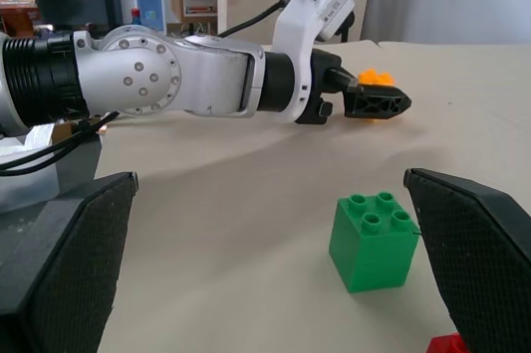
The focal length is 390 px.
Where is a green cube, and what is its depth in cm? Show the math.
Position in the image: (373, 241)
Endpoints: (370, 195), (377, 289)
Apparent size = √((377 − 370)² + (289 − 195)²) = 94 px
True size ≈ 4.9 cm
Distance = focal length × true size ÷ apparent size = 390 × 4.9 ÷ 94 = 20.3 cm
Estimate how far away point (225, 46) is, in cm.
28.2
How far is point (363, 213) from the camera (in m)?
0.20
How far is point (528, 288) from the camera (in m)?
0.06
